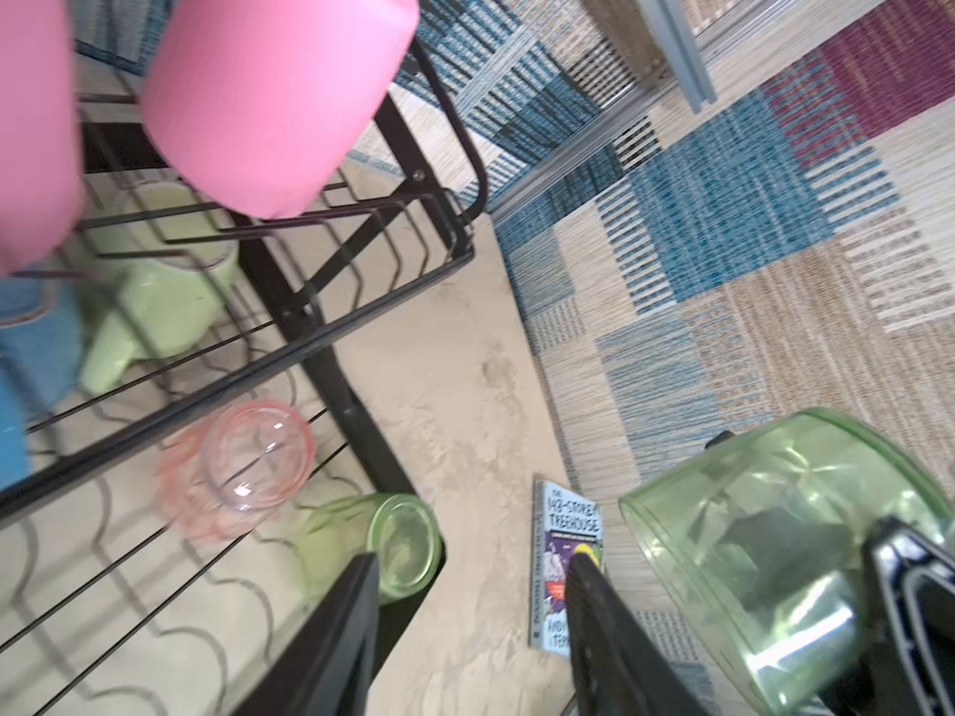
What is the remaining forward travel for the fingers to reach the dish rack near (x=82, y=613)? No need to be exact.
Approx. 8 centimetres
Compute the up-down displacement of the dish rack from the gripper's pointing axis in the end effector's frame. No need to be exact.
Down by 14 centimetres
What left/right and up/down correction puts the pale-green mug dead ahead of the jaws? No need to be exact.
Left by 17 centimetres; up by 1 centimetre
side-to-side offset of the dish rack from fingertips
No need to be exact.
Left by 22 centimetres
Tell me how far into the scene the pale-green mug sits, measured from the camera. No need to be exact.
Approx. 22 centimetres
